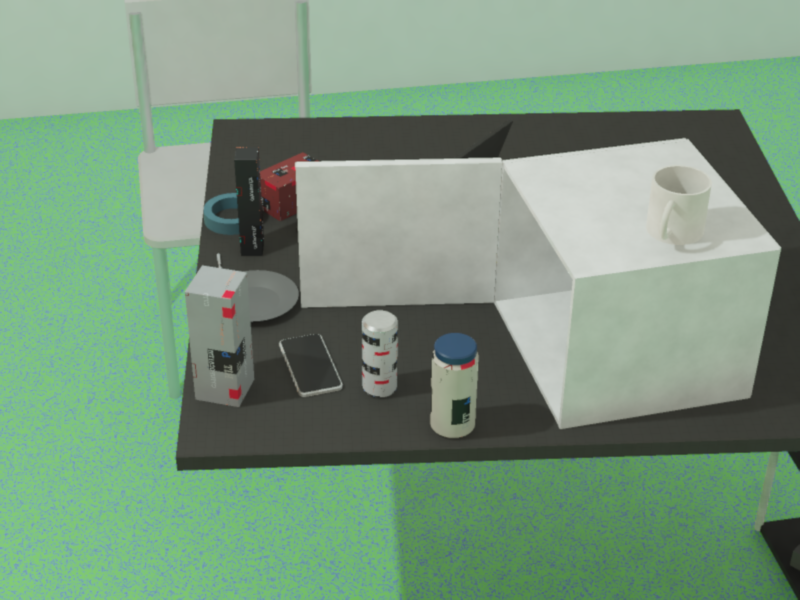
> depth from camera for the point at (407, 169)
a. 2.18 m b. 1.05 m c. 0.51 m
a
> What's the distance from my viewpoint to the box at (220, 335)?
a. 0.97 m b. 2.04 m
b
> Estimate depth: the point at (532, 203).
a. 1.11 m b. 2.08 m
b
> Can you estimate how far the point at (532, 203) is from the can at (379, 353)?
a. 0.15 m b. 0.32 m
b
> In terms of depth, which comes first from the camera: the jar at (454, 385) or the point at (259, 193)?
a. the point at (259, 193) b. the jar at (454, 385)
b
